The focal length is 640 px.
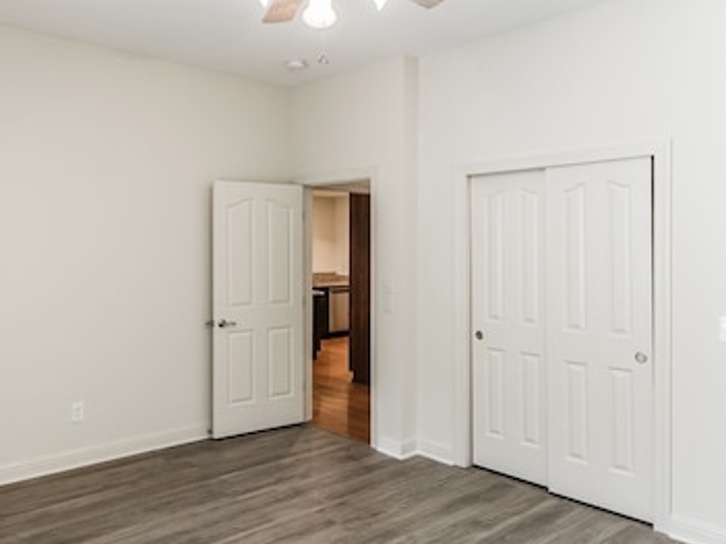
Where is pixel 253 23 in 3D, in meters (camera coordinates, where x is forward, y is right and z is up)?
(4.15, -0.65, 1.50)

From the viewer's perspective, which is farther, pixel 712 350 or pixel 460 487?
pixel 460 487

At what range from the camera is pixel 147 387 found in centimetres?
493

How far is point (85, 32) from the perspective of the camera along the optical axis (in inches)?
174

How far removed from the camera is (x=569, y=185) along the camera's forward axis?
3685 millimetres

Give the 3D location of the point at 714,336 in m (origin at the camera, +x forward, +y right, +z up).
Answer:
(3.00, 1.74, -0.32)

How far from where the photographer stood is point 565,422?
3.67m

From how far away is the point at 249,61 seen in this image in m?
4.92

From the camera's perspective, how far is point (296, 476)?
4236 millimetres

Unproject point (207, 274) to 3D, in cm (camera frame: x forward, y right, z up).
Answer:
(527, -120, -3)

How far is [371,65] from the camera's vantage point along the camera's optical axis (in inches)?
192

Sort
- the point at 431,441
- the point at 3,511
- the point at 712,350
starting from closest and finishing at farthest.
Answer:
the point at 712,350 < the point at 3,511 < the point at 431,441

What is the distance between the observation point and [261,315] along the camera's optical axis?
537 cm

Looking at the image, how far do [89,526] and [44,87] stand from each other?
2.80m

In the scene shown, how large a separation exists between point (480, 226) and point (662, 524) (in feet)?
7.00

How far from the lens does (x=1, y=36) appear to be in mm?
4374

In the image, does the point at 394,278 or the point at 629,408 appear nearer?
the point at 629,408

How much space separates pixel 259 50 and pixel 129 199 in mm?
1412

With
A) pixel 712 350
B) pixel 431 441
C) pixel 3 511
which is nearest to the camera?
pixel 712 350

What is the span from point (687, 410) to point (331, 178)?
10.6ft

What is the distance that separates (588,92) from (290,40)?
1.99m

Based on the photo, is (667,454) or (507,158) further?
(507,158)

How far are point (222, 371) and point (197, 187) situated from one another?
145cm
